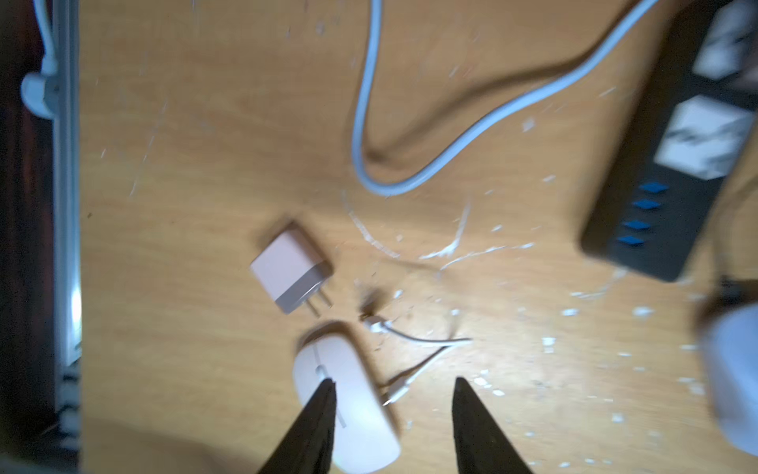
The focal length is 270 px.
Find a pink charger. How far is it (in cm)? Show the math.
Pixel: (291, 270)
Edge pixels: (272, 298), (321, 256)
Apparent size = √((321 - 272)² + (298 - 256)²) = 65 px
Real size ≈ 4.4 cm
Depth = focal length × real size / apparent size = 270 × 4.4 / 65 = 18.3 cm
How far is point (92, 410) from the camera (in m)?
0.26
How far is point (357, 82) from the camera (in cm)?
19.1
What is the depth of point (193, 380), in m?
0.24
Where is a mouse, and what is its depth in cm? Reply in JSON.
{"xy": [349, 401], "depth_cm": 19.9}
